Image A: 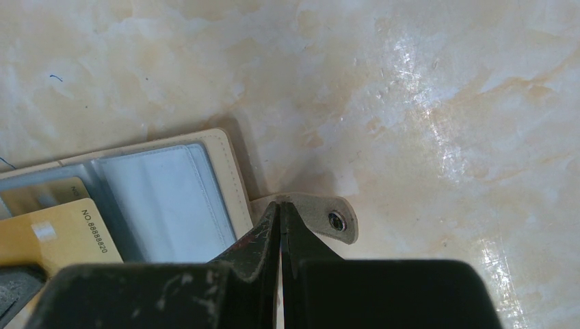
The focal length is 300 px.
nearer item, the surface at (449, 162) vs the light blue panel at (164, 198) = surface at (449, 162)
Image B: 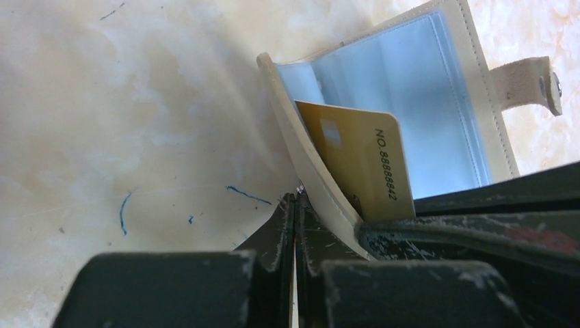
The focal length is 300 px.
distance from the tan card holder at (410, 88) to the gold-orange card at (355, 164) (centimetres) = 7.2
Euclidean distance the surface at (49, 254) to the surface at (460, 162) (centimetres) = 18.7
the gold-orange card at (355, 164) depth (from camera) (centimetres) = 9.3
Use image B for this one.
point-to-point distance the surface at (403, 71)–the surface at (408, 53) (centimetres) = 0.9
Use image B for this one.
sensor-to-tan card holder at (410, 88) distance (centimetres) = 14.3
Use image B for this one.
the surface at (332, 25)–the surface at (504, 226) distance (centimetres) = 13.3
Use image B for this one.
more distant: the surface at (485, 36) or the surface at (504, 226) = surface at (485, 36)
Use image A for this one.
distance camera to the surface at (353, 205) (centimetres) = 14.7
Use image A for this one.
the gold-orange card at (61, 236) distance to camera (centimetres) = 14.7
